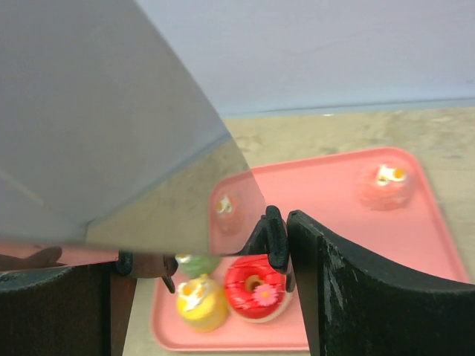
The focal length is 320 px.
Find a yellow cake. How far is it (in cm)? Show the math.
Location: (201, 301)
Opposite edges: (192, 279), (212, 329)
Size in pixels = sqrt((212 - 192)^2 + (329 - 279)^2) = 54 px
Real size: about 5.3 cm
Distance from the camera = focal length * real size / size in pixels = 320 * 5.3 / 54 = 31.4 cm
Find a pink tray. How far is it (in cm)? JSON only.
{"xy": [306, 185], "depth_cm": 39.7}
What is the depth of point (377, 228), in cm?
34.0
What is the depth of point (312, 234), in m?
0.113
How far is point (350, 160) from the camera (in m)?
0.399
